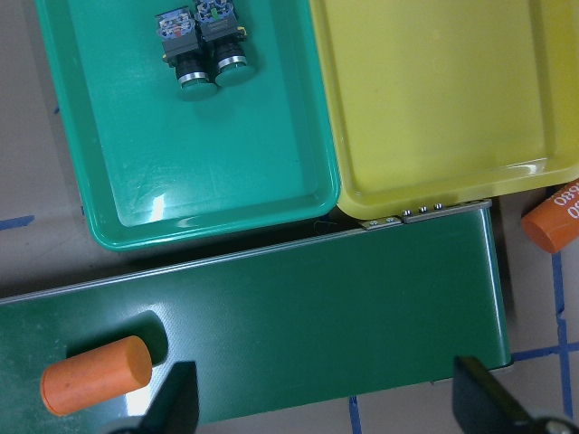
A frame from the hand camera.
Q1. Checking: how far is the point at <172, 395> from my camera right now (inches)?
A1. 4.7 in.

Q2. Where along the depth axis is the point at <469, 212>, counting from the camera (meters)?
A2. 0.370 m.

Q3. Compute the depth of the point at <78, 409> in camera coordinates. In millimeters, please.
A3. 375 mm.

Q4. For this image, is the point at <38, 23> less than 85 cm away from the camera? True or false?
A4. True.

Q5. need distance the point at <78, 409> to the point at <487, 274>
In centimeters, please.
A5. 38.5 cm.

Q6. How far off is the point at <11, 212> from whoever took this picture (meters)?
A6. 0.437 m.

